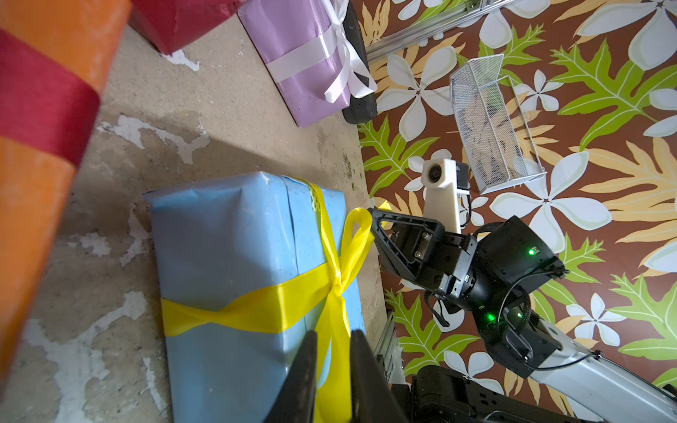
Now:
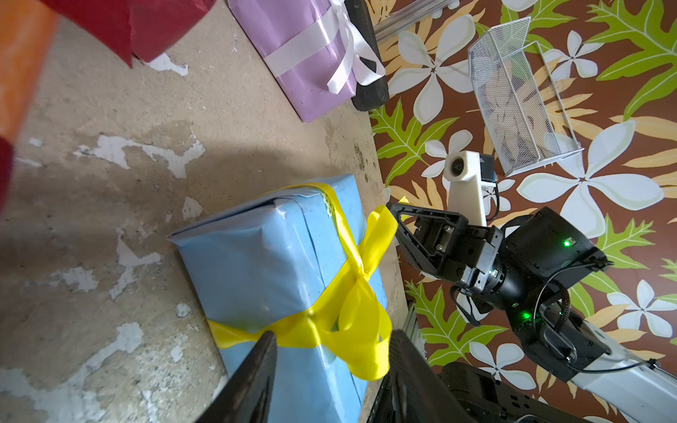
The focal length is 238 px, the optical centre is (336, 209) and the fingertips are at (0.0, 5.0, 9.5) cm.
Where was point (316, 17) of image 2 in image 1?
[319, 33]
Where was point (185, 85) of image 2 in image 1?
[196, 80]
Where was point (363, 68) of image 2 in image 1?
[357, 83]
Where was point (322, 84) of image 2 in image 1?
[319, 93]
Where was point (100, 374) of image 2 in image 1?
[107, 335]
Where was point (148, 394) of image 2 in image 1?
[148, 362]
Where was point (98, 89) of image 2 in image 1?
[122, 73]
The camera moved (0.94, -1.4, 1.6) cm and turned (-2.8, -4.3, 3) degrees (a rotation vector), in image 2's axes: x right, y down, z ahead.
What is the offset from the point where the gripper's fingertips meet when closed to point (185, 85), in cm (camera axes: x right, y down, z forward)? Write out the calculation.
In image 1: (196, 80)
Lens distortion: small
With the camera's turn undone = (196, 80) rotated by (2.8, 4.3, -3) degrees = (209, 77)
Parallax in x = 209 − 185 = 24 px
Pixels from centre = 209 − 336 = -127 px
Depth = (focal length × move right − pixels from centre × move ahead) ÷ parallax = (238 × 0.94 − (-127) × 1.6) ÷ 24 = (223.72 − (-203.2)) ÷ 24 = 426.92 ÷ 24 = 17.8 cm
Right of the camera ≈ -11.4 cm
Down from the camera ≈ -8.7 cm
Offset = (right, down, depth) − fingertips = (-11.4, -8.7, 17.8) − (0.0, 5.0, 9.5) = (-11.4, -13.7, 8.3) cm
Between the fingers? no
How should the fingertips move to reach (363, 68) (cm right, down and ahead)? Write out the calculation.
In image 1: (357, 83)
Lens distortion: small
With the camera's turn undone = (357, 83) rotated by (2.8, 4.3, -3) degrees = (369, 65)
Parallax in x = 369 − 363 = 6 px, too small to triangulate
Estimated depth ≈ 27.0 cm
Right of the camera ≈ 3.0 cm
Down from the camera ≈ -15.0 cm
Offset = (right, down, depth) − fingertips = (3.0, -15.0, 27.0) − (0.0, 5.0, 9.5) = (3.0, -20.0, 17.5) cm
Between the fingers? no
